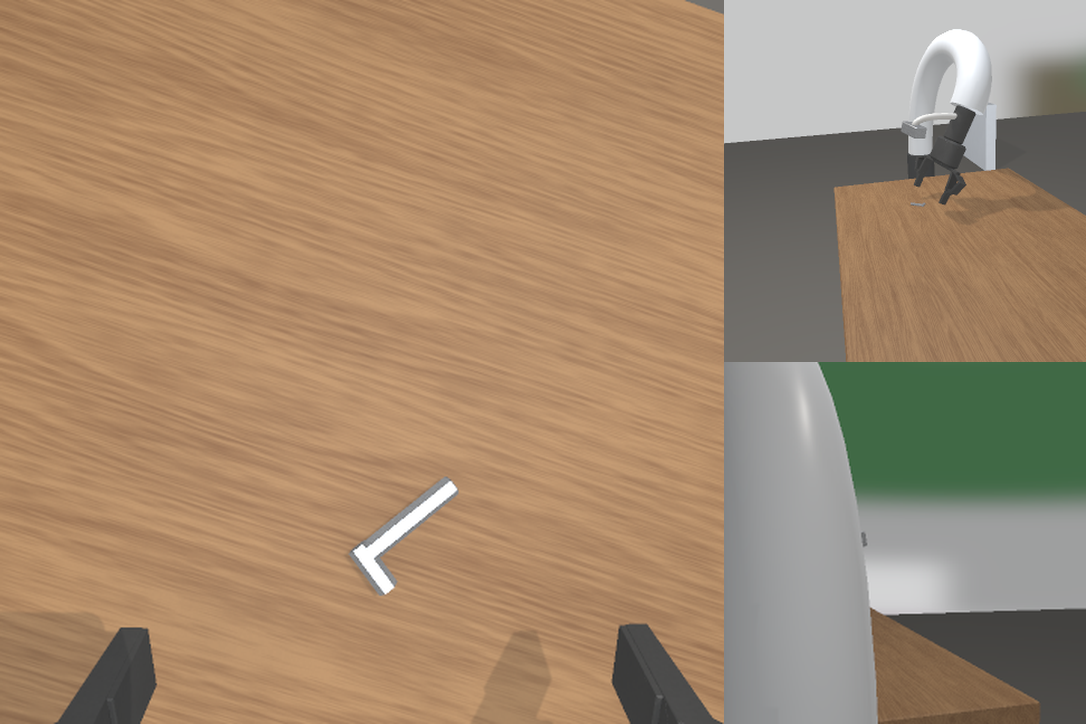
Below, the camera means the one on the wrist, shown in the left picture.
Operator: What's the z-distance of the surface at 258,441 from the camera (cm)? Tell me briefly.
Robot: In camera coordinates, the surface at 258,441 has a depth of 16.7 centimeters.
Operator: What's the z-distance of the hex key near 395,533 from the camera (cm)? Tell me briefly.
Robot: In camera coordinates, the hex key near 395,533 has a depth of 16.1 centimeters.
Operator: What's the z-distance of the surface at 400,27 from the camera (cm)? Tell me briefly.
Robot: In camera coordinates, the surface at 400,27 has a depth of 19.0 centimeters.
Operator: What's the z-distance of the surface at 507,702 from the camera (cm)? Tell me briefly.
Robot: In camera coordinates, the surface at 507,702 has a depth of 16.1 centimeters.
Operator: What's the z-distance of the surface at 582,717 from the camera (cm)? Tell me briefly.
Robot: In camera coordinates, the surface at 582,717 has a depth of 16.2 centimeters.
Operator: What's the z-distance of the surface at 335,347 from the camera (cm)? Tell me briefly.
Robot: In camera coordinates, the surface at 335,347 has a depth of 17.3 centimeters.
